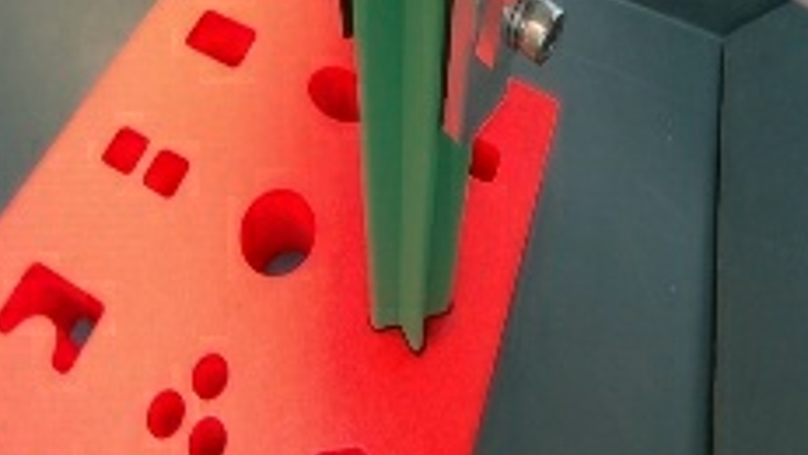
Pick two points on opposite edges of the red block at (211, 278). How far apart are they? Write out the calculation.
Actual span ≈ 22.7 cm
Edge pixels: (23, 191), (479, 403)
Span in the image = √((479 − 23)² + (403 − 191)²) = 503 px
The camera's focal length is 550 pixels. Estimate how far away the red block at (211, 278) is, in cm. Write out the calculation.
Depth = focal length × actual span / span in the image = 550 × 22.7 / 503 = 24.8 cm
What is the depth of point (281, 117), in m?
0.286
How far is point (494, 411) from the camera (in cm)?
27.6
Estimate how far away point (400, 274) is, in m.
0.201
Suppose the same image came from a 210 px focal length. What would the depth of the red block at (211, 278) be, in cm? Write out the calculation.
Depth = focal length × actual span / span in the image = 210 × 22.7 / 503 = 9.5 cm
